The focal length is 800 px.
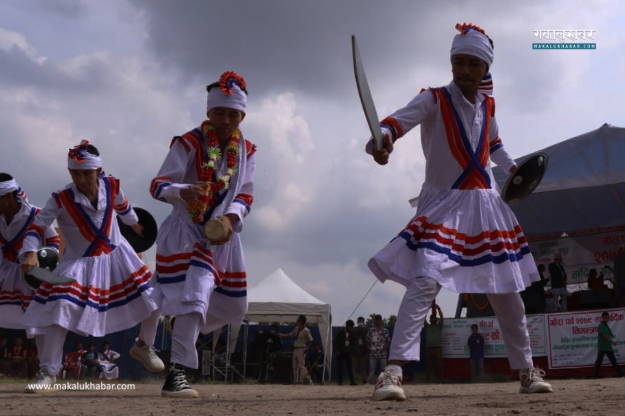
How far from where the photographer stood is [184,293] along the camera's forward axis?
559cm

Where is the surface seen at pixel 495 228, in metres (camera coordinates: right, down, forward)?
(1.20, 0.14, 5.24)

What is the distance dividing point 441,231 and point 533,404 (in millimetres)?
1215

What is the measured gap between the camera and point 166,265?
5.75 meters

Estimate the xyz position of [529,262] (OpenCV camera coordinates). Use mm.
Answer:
(1481, 371, 5438)

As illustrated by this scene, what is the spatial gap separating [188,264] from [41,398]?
4.64 ft

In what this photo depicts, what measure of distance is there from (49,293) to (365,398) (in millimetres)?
3067

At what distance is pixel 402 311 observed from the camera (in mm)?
4965

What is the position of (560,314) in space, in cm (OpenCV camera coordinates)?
(458, 196, 1472)

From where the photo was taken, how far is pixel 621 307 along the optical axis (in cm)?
1395

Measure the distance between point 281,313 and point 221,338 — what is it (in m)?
2.19

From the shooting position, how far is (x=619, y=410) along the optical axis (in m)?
3.93

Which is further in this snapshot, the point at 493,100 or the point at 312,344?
the point at 312,344

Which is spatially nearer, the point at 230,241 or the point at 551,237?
the point at 230,241

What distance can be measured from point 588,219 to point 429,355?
5063 millimetres

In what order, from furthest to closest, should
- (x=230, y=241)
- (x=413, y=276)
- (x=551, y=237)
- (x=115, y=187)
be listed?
(x=551, y=237), (x=115, y=187), (x=230, y=241), (x=413, y=276)

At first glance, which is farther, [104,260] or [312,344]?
[312,344]

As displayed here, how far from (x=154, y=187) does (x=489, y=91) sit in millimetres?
2490

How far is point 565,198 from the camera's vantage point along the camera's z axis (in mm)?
18234

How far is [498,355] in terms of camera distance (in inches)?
629

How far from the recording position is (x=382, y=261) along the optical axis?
504 centimetres

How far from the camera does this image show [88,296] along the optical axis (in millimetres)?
6824

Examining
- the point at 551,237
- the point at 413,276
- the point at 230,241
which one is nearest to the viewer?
the point at 413,276
